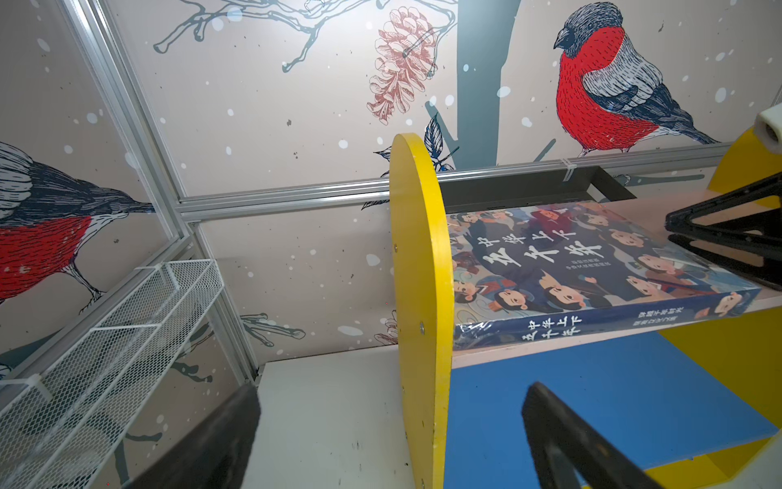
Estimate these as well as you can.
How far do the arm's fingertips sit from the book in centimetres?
20.5 centimeters

